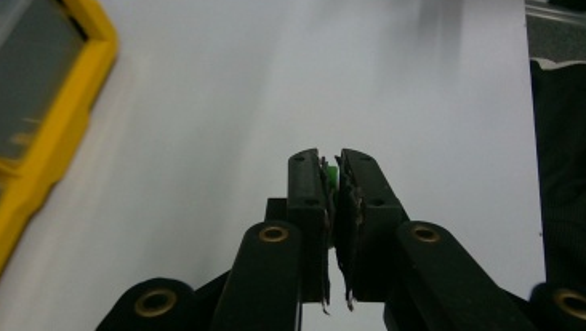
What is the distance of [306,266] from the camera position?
81 millimetres

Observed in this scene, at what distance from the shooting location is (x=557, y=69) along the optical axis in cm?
36.6

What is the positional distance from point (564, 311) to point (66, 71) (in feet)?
1.002

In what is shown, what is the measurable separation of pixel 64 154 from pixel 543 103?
1.388 ft

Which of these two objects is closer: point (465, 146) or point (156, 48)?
point (465, 146)

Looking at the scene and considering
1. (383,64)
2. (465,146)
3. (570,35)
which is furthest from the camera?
(570,35)

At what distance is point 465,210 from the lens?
0.251 metres

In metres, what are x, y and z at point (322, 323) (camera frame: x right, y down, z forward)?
(0.019, 0.101, 0.220)

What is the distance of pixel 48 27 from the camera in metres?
0.233

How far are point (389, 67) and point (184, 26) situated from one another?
0.613 feet

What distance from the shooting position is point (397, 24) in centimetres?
32.0

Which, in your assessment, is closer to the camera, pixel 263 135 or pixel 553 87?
pixel 263 135

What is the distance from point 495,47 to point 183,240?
1.024 ft

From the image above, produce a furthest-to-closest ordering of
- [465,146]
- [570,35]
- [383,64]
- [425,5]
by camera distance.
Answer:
[570,35] > [425,5] > [383,64] > [465,146]

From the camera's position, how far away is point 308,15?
1.061 ft

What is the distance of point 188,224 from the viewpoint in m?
0.243

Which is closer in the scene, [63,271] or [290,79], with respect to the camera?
[63,271]

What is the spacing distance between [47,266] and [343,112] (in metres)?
0.237

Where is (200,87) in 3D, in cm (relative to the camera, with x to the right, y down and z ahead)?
(-7.6, -6.5, 28.9)

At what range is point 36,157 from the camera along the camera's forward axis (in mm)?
234

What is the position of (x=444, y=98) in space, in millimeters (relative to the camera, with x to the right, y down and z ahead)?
(127, -56, 289)

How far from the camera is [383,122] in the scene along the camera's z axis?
279mm

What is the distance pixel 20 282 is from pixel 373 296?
0.809 ft
